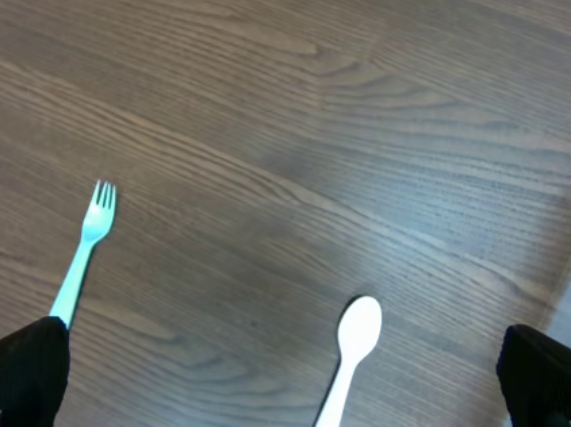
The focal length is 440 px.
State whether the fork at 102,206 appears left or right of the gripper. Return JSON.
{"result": "left"}
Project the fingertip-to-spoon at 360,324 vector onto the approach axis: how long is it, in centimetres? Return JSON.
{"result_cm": 20.4}
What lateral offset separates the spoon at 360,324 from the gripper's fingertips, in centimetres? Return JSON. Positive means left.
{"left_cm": -5.9}
